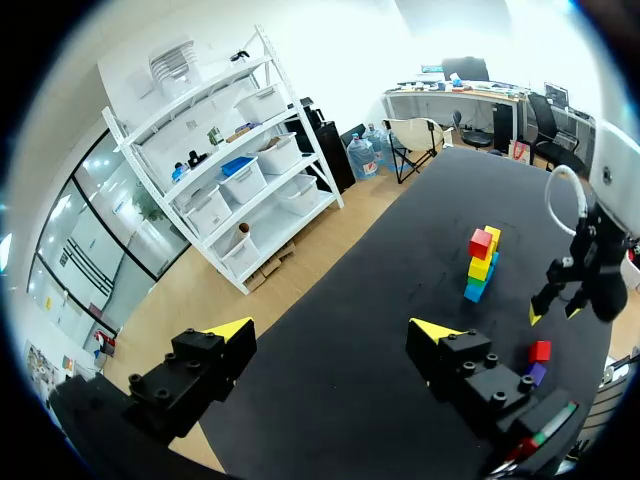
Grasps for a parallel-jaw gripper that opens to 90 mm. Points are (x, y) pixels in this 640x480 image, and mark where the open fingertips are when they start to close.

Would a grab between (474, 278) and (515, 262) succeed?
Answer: No

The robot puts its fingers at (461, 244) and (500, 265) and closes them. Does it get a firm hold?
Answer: Yes

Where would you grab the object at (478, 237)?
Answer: [[464, 255], [504, 243]]

